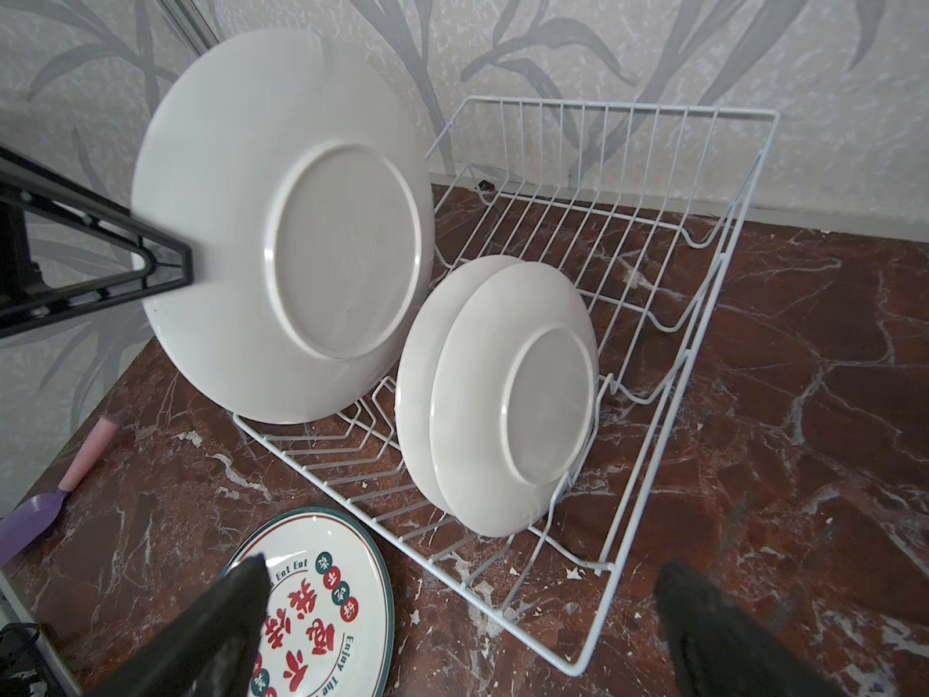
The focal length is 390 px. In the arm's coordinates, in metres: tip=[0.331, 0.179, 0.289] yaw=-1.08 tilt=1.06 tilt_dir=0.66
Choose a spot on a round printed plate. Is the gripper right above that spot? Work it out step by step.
Round printed plate: pixel (326, 651)
Where the gripper would land: (550, 603)
Offset right in the picture ≈ -0.200 m
Offset up in the picture ≈ -0.033 m
Picture right, in the arm's axes = (cos(yaw), sin(yaw)) = (cos(-1.08), sin(-1.08)) = (0.471, -0.882)
Picture up, in the arm's axes = (-sin(yaw), cos(yaw)) = (0.882, 0.471)
Move = offset right × picture right + offset up × picture up = -0.200 × (0.471, -0.882) + (-0.033) × (0.882, 0.471) = (-0.123, 0.161) m
New position = tip + move = (0.331, 0.179) + (-0.123, 0.161) = (0.208, 0.340) m
Length of the move = √((-0.123)² + 0.161²) = 0.203 m
Lined up (within 0.02 m)? 0.203 ≥ 0.02, so no
